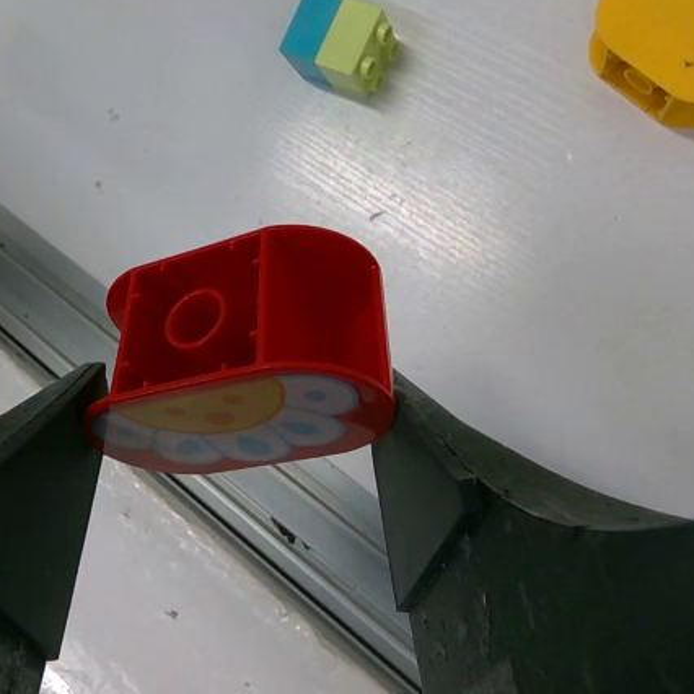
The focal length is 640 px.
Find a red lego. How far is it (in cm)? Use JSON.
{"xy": [253, 355], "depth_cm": 11.5}
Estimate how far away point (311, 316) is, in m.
0.12
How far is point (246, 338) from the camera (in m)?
0.12
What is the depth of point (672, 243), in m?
0.25
